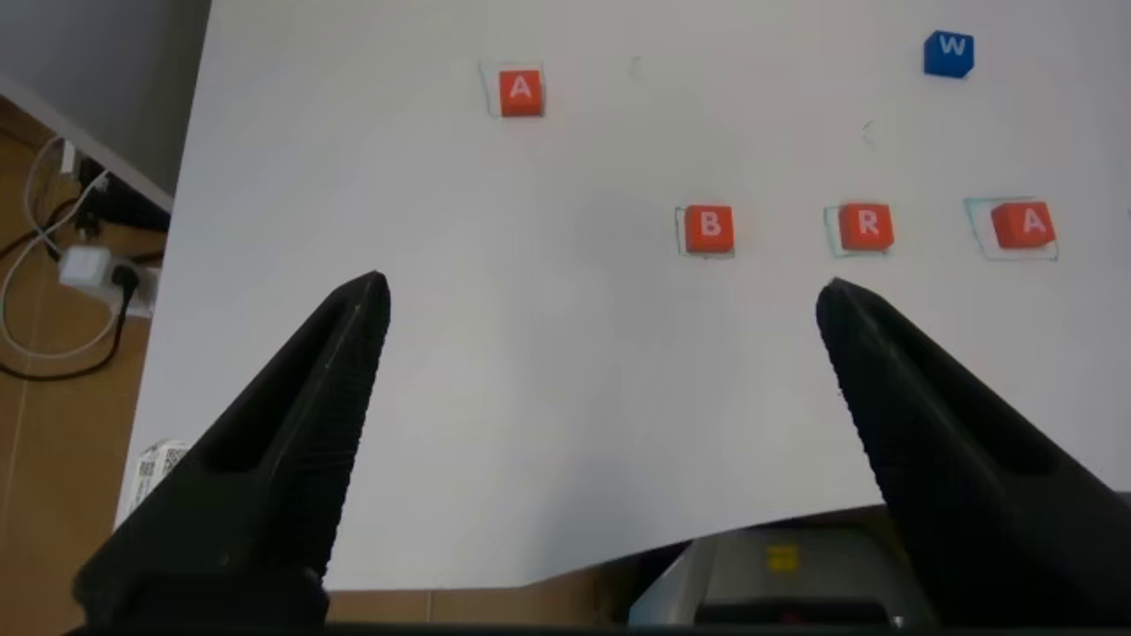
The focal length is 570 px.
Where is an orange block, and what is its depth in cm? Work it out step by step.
Position in the image: (1022, 219)
Edge pixels: (1023, 202), (1023, 248)
Size in pixels = 248 - 202 = 46 px
Real size: about 3.3 cm
Depth = focal length * real size / size in pixels = 570 * 3.3 / 46 = 40.9 cm
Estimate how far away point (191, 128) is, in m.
0.417
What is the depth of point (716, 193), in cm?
41.3
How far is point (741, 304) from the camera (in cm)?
39.1
